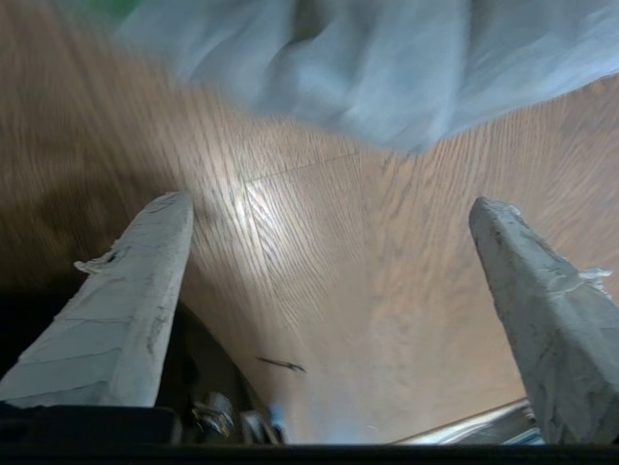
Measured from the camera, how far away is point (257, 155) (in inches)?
16.55

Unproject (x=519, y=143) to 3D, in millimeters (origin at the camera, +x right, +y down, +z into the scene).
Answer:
(248, -106, 496)

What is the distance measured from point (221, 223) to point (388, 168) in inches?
7.77

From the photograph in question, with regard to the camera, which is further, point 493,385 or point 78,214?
point 493,385

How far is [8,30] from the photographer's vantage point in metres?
0.302

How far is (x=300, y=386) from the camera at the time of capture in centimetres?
68.5

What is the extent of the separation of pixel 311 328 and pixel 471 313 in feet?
0.884

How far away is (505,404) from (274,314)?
0.645 meters

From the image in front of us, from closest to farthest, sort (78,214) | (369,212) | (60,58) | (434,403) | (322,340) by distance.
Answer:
(60,58) → (78,214) → (369,212) → (322,340) → (434,403)

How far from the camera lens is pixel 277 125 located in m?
0.405

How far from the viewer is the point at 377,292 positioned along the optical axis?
0.596 m

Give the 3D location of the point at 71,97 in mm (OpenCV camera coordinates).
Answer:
(-199, -112, 341)

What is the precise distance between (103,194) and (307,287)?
276 mm

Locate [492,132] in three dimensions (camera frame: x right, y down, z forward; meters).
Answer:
(0.209, -0.114, 0.478)

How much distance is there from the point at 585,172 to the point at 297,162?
1.292 feet

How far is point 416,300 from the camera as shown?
2.057ft

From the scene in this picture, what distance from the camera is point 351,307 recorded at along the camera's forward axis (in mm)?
602

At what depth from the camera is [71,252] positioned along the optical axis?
0.430 meters

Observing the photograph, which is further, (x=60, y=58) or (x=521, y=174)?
(x=521, y=174)

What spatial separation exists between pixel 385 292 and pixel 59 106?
17.81 inches

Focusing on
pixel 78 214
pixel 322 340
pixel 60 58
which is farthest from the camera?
pixel 322 340

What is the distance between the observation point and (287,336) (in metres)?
0.605

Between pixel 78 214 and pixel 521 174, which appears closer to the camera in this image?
pixel 78 214
